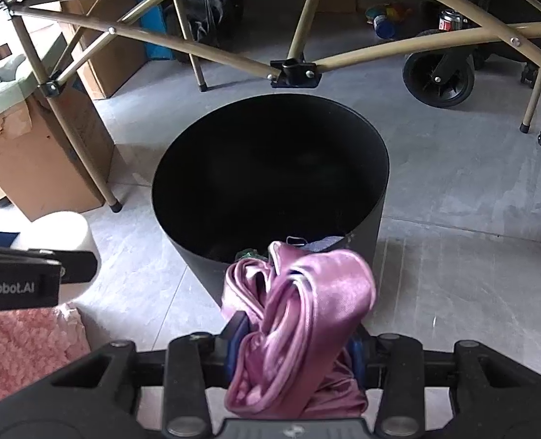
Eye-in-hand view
Between point (470,32) and point (141,158), which is further from where the shot was taken?
=> Point (141,158)
Estimate how far from the lens point (490,2) is.
=> 53.9 cm
camera distance: point (22,263) less than point (421,140)? Yes or no?
=> Yes
What's the distance from my viewpoint to point (350,332)?
=> 9.7 cm
What's the distance to point (8,145) from the camera position?
=> 54.3 cm
